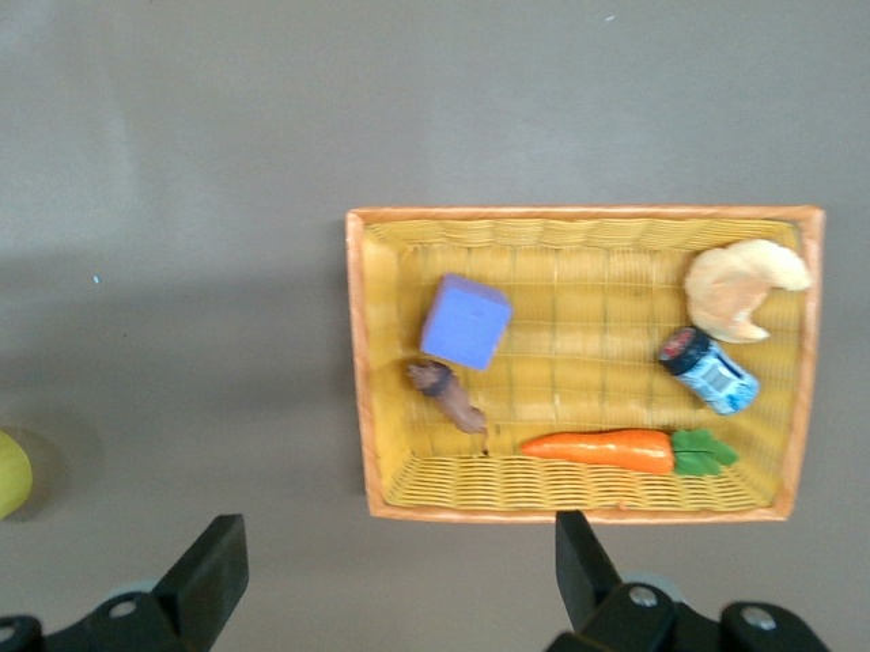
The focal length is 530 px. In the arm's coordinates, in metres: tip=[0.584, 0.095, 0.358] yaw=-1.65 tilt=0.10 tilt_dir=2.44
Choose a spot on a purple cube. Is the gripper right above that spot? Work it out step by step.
Purple cube: at (469, 315)
Spot straight below the gripper: (442, 330)
Offset right in the image ~ 0.024 m
Offset up in the image ~ 0.012 m
Image right, in the arm's axes = (cos(yaw), sin(yaw)) = (cos(-1.65), sin(-1.65)) = (-0.079, -0.997)
Image up, in the arm's axes = (-sin(yaw), cos(yaw)) = (0.997, -0.079)
Move = offset right * image right + offset up * image up = 0.024 * (-0.079, -0.997) + 0.012 * (0.997, -0.079) = (0.010, -0.025) m
Goal = tip + move = (0.584, 0.095) + (0.010, -0.025) = (0.594, 0.070) m
Length of the move = sqrt(0.010**2 + (-0.025)**2) = 0.027 m
Lined up (within 0.02 m)? 0.027 >= 0.02, so no
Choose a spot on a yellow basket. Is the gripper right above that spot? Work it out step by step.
Yellow basket: at (590, 275)
Spot straight below the gripper: (442, 330)
Offset right in the image ~ 0.139 m
Offset up in the image ~ 0.039 m
Image right, in the arm's axes = (cos(yaw), sin(yaw)) = (cos(-1.65), sin(-1.65)) = (-0.079, -0.997)
Image up, in the arm's axes = (-sin(yaw), cos(yaw)) = (0.997, -0.079)
Move = offset right * image right + offset up * image up = 0.139 * (-0.079, -0.997) + 0.039 * (0.997, -0.079) = (0.028, -0.142) m
Goal = tip + move = (0.584, 0.095) + (0.028, -0.142) = (0.612, -0.047) m
Length of the move = sqrt(0.028**2 + (-0.142)**2) = 0.145 m
Lined up (within 0.02 m)? 0.145 >= 0.02, so no
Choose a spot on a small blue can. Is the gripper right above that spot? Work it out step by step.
Small blue can: at (696, 360)
Spot straight below the gripper: (442, 330)
Offset right in the image ~ 0.228 m
Offset up in the image ~ -0.035 m
Image right, in the arm's axes = (cos(yaw), sin(yaw)) = (cos(-1.65), sin(-1.65)) = (-0.079, -0.997)
Image up, in the arm's axes = (-sin(yaw), cos(yaw)) = (0.997, -0.079)
Move = offset right * image right + offset up * image up = 0.228 * (-0.079, -0.997) + (-0.035) * (0.997, -0.079) = (-0.053, -0.225) m
Goal = tip + move = (0.584, 0.095) + (-0.053, -0.225) = (0.531, -0.130) m
Length of the move = sqrt((-0.053)**2 + (-0.225)**2) = 0.231 m
Lined up (within 0.02 m)? 0.231 >= 0.02, so no
